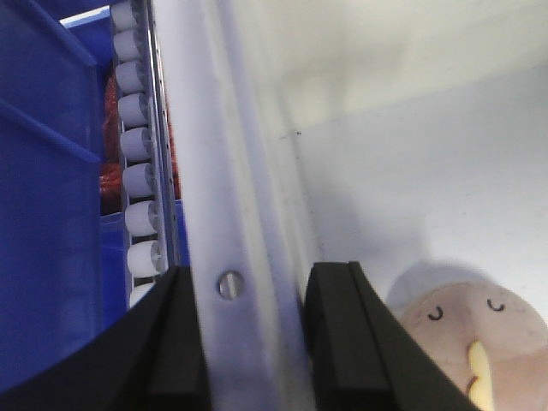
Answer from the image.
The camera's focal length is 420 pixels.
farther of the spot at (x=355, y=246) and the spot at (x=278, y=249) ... The spot at (x=355, y=246).
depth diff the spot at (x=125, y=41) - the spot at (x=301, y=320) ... 12.6 in.
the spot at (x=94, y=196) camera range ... 14.4 in.
